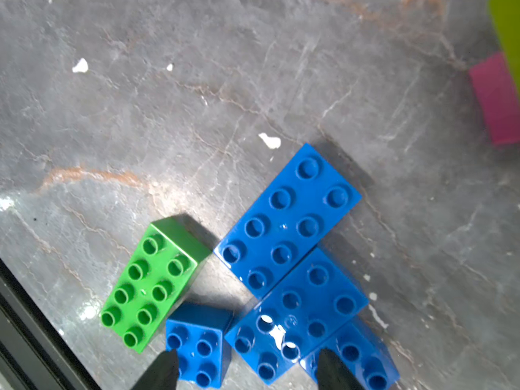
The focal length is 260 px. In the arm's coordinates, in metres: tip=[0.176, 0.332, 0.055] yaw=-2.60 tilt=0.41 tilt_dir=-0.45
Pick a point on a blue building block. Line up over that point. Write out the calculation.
Blue building block: at (288, 234)
Going straight down, the gripper lands at: (263, 326)
Offset right in the image ~ 0.010 m
Offset up in the image ~ 0.042 m
Image right, in the arm's axes = (cos(yaw), sin(yaw)) = (cos(-2.60), sin(-2.60)) = (-0.857, -0.516)
Image up, in the arm's axes = (-sin(yaw), cos(yaw)) = (0.516, -0.857)
Move = offset right * image right + offset up * image up = 0.010 * (-0.857, -0.516) + 0.042 * (0.516, -0.857) = (0.013, -0.041) m
Target = tip + move = (0.176, 0.332) + (0.013, -0.041) = (0.189, 0.291) m
Distance to move = sqrt(0.013**2 + (-0.041)**2) = 0.043 m
Lined up before moving (within 0.02 m)? 0.043 >= 0.02, so no
